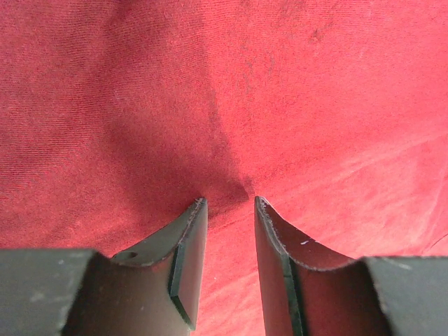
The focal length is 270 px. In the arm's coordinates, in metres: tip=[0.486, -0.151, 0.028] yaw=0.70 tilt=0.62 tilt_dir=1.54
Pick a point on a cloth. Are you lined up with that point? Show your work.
Cloth: at (145, 106)
Where the gripper would land if lowered straight down: (224, 198)
Offset right in the image ~ -0.037 m
Offset up in the image ~ 0.056 m
Image right, in the arm's axes = (cos(yaw), sin(yaw)) = (cos(0.70), sin(0.70)) = (0.765, 0.644)
Image up, in the arm's axes = (-sin(yaw), cos(yaw)) = (-0.644, 0.765)
Move = offset right * image right + offset up * image up = -0.037 * (0.765, 0.644) + 0.056 * (-0.644, 0.765) = (-0.064, 0.019) m
New position = tip + move = (0.486, -0.151) + (-0.064, 0.019) = (0.422, -0.132) m
Length of the move = sqrt((-0.064)**2 + 0.019**2) = 0.067 m
Lined up (within 0.02 m)? 0.067 >= 0.02, so no
